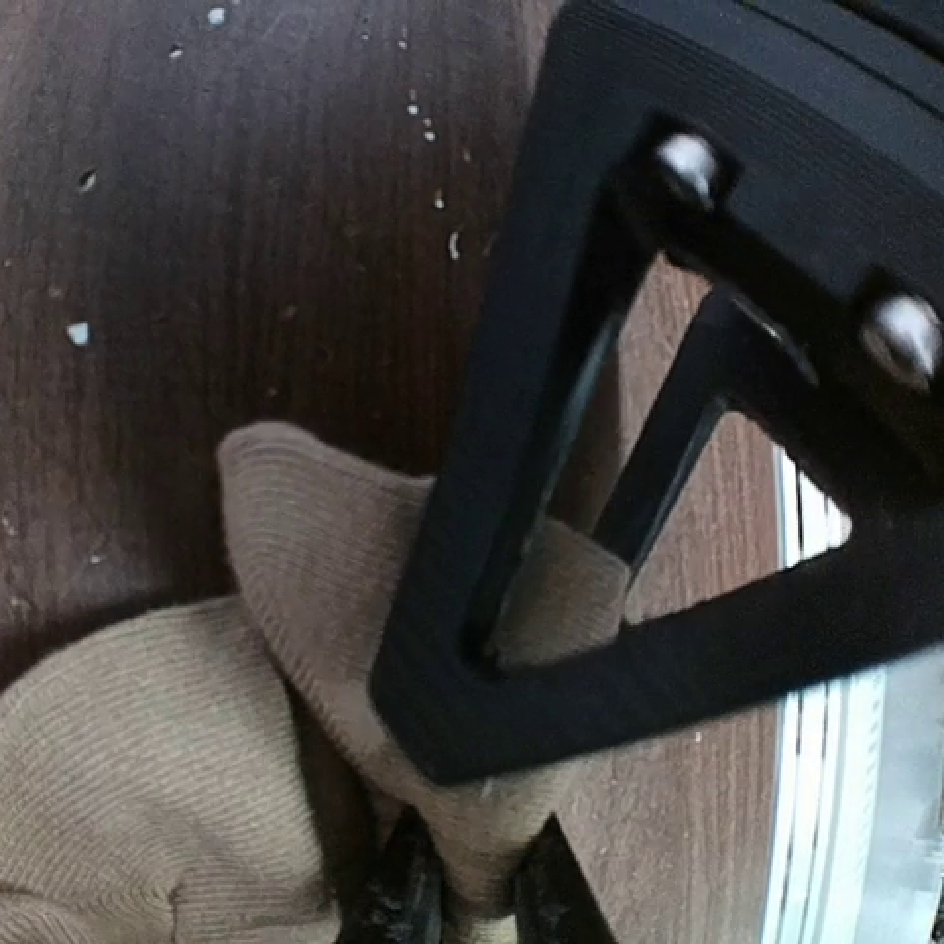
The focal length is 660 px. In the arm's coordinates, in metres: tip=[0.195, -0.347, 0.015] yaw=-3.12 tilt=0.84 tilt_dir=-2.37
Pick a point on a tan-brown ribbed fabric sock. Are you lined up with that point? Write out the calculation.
Tan-brown ribbed fabric sock: pixel (120, 789)
Spot straight below the gripper: (425, 810)
Gap right in the picture: about -0.051 m
Gap up in the picture: about 0.012 m
Picture right, in the arm's axes = (cos(yaw), sin(yaw)) = (cos(-3.12), sin(-3.12)) = (-1.000, -0.022)
Picture up, in the arm's axes = (-sin(yaw), cos(yaw)) = (0.022, -1.000)
Move = gap right * picture right + gap up * picture up = -0.051 * (-1.000, -0.022) + 0.012 * (0.022, -1.000) = (0.051, -0.011) m
Goal = tip + move = (0.195, -0.347) + (0.051, -0.011) = (0.246, -0.358) m
Distance to move = sqrt(0.051^2 + (-0.011)^2) = 0.052 m
Lined up (within 0.02 m)? 0.052 >= 0.02, so no
